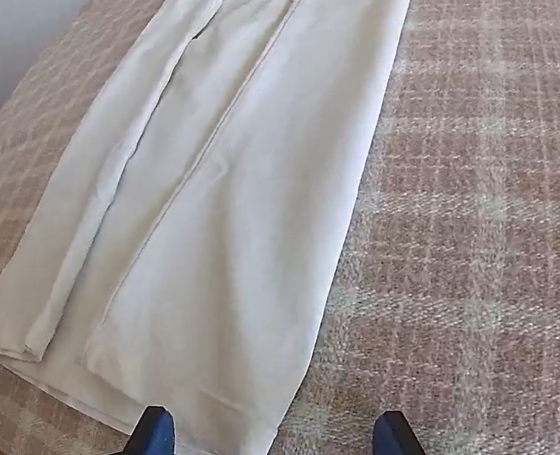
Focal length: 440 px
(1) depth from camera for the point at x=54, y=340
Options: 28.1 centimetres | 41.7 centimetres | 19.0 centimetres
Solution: 19.0 centimetres
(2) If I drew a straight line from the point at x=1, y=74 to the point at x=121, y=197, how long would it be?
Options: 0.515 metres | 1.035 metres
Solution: 1.035 metres
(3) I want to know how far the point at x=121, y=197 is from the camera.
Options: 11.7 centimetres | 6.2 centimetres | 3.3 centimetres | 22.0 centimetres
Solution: 22.0 centimetres
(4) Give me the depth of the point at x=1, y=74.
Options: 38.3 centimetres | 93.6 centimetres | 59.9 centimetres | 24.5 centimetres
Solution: 93.6 centimetres
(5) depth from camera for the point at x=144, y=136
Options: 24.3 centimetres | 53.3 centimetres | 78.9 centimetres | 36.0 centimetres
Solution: 24.3 centimetres
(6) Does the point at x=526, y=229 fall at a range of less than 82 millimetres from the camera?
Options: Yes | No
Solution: No
